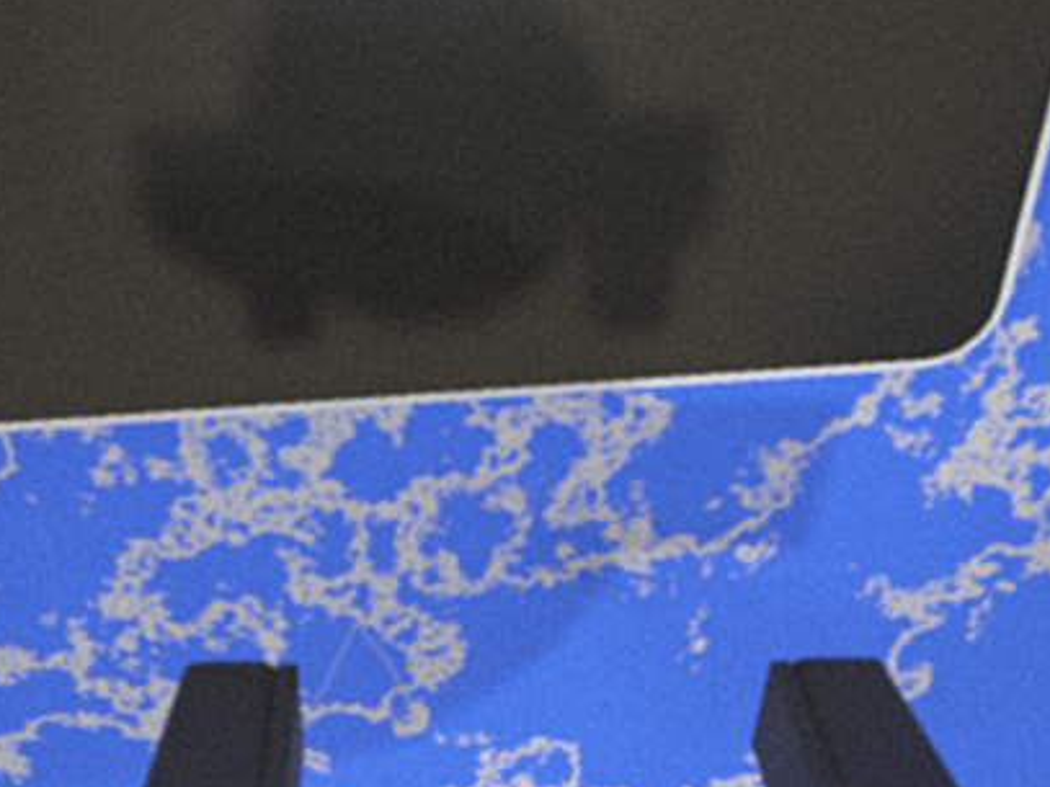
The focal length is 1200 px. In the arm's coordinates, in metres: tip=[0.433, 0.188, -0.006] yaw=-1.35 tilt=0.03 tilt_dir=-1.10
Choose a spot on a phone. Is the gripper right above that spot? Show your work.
Phone: pixel (416, 140)
Spot straight below the gripper: (482, 426)
Error right in the picture ≈ -0.011 m
Error up in the picture ≈ 0.043 m
Picture right, in the arm's axes = (cos(yaw), sin(yaw)) = (cos(-1.35), sin(-1.35)) = (0.219, -0.976)
Picture up, in the arm's axes = (-sin(yaw), cos(yaw)) = (0.976, 0.219)
Move = error right × picture right + error up × picture up = -0.011 × (0.219, -0.976) + 0.043 × (0.976, 0.219) = (0.040, 0.020) m
Target = tip + move = (0.433, 0.188) + (0.040, 0.020) = (0.473, 0.208) m
Length of the move = √(0.040² + 0.020²) = 0.045 m
Lined up (within 0.02 m)? 0.045 ≥ 0.02, so no
